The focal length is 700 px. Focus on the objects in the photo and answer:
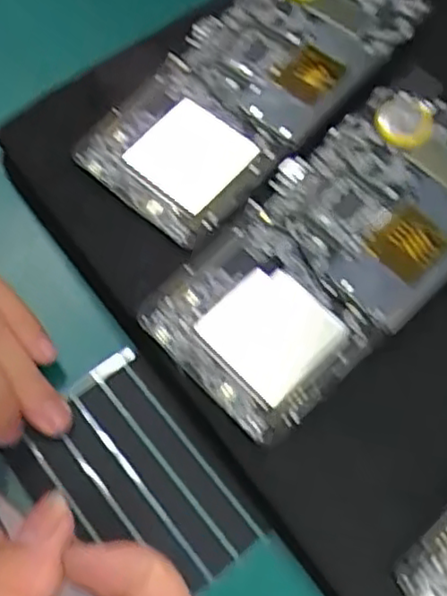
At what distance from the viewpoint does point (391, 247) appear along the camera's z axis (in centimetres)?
26.3

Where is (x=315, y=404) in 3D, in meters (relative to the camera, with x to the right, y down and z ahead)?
(0.033, 0.038, 0.245)

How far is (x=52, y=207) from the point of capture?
0.299m

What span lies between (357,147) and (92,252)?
115 mm

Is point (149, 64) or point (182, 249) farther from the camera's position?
point (149, 64)

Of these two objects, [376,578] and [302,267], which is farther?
[302,267]

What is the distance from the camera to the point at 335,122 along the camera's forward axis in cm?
29.2

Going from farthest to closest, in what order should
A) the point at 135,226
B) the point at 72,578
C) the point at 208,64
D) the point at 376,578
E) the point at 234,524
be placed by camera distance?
the point at 208,64 > the point at 135,226 > the point at 234,524 > the point at 376,578 > the point at 72,578

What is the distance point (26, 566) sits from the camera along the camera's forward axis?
0.621 feet

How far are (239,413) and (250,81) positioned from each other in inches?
5.90

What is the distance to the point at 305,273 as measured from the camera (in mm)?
266

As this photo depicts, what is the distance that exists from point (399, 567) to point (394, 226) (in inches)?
4.83

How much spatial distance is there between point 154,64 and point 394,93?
0.112 meters

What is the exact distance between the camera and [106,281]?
28.3cm

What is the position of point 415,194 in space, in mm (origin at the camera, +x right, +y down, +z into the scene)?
(74, -40, 272)

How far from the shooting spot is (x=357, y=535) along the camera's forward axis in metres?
0.232

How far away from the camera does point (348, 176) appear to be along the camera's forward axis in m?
0.281

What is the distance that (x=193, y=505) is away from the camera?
262 mm

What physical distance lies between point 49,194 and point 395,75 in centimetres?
15.6

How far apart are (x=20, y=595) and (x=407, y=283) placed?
165mm

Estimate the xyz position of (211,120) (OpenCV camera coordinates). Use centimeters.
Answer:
(-0.7, -11.1, 44.4)

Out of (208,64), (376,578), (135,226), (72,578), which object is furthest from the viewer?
(208,64)

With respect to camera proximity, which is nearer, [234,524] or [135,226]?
[234,524]
